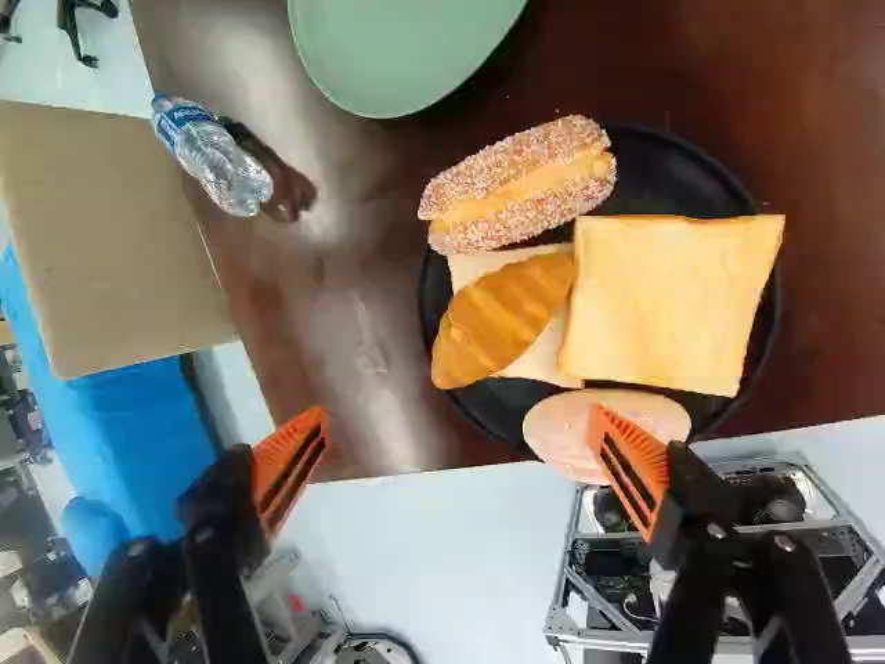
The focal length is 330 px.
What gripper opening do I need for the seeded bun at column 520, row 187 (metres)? Approx. 0.059 metres.
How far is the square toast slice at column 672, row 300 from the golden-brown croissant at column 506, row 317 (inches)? Approx. 4.0 inches.
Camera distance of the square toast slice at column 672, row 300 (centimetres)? Approx. 19.9 centimetres.
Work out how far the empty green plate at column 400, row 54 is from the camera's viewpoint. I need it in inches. Approx. 10.8 inches.
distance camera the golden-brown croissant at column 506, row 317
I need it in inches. Approx. 8.8 inches.
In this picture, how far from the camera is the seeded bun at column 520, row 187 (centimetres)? Approx. 19.9 centimetres.
